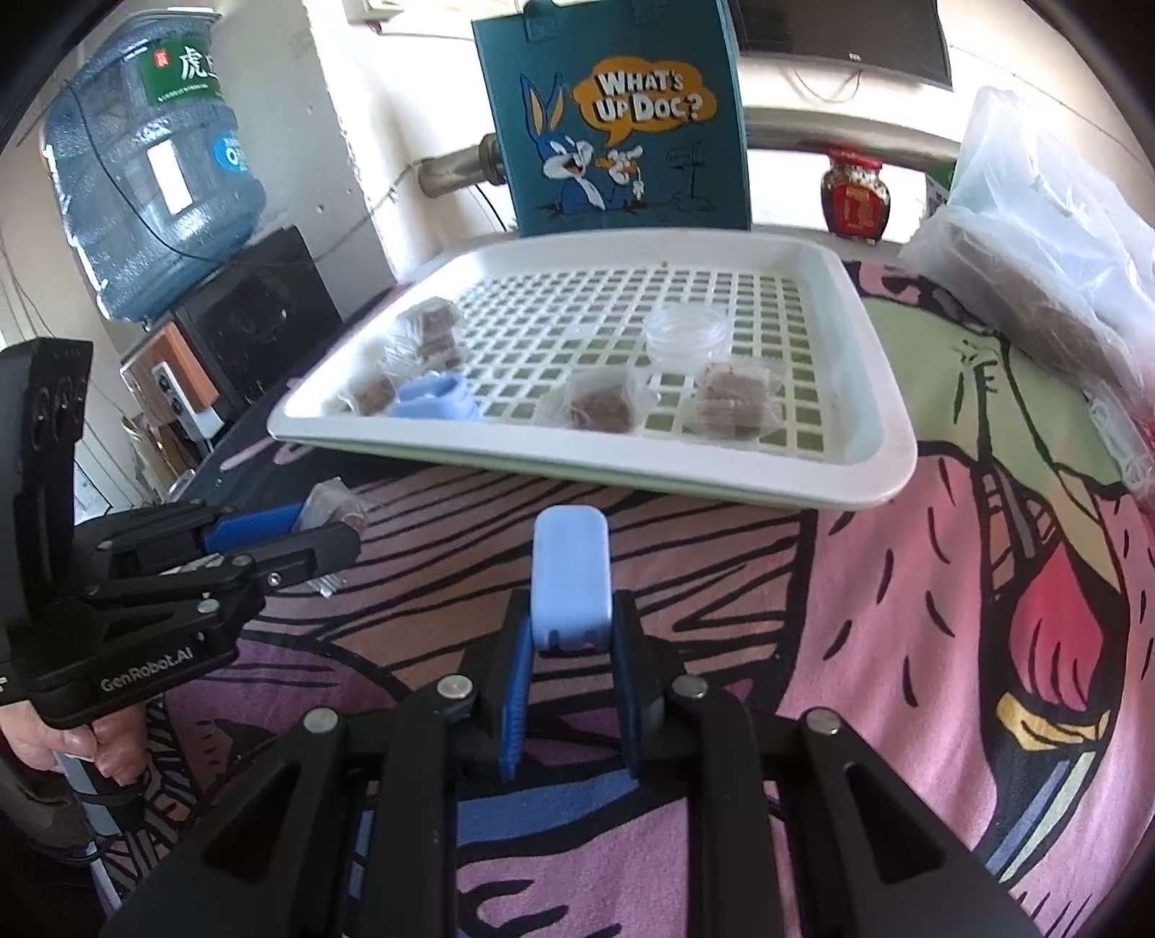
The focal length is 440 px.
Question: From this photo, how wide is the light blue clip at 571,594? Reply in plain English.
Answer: The true width of the light blue clip at 571,594 is 20 millimetres.

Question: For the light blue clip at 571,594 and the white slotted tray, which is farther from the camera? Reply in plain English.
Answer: Between the light blue clip at 571,594 and the white slotted tray, the object deeper in the scene is the white slotted tray.

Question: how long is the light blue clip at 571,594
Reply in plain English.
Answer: The object referred to as the light blue clip at 571,594 is roughly 40 millimetres long.

